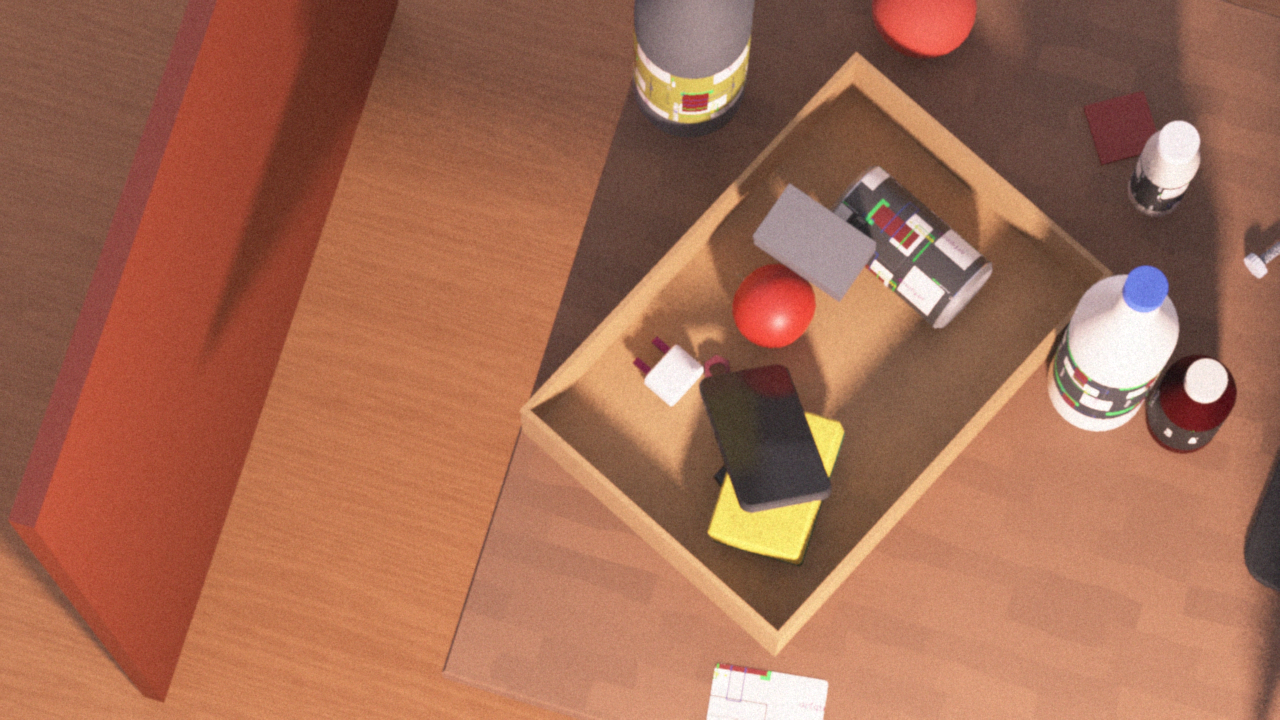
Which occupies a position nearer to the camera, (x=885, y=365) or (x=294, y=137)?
(x=885, y=365)

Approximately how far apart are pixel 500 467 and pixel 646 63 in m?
0.850

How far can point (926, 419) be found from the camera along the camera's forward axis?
122.52 inches

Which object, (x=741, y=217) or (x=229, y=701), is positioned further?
(x=229, y=701)

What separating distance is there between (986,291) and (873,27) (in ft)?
0.757

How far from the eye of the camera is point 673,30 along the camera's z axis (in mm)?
2930

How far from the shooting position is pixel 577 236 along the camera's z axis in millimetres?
3858

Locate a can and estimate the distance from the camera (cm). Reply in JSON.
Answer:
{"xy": [913, 247], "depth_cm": 307.5}

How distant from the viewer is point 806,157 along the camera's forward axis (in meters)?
3.159

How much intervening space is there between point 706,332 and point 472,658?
1.017ft

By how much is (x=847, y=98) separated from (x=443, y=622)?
0.827 meters

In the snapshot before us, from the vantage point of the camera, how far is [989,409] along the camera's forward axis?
304.1 centimetres

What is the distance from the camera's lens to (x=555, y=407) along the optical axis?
122.54 inches

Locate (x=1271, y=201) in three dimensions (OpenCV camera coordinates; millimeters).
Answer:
(492, -123, 3156)

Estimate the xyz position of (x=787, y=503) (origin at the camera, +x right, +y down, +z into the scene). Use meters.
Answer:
(0.109, 0.106, 2.983)

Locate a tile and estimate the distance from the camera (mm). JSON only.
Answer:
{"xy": [1120, 126], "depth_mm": 3165}

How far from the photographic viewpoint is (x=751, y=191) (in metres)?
3.142

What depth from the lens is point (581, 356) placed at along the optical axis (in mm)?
3056

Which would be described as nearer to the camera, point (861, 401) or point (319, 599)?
point (861, 401)
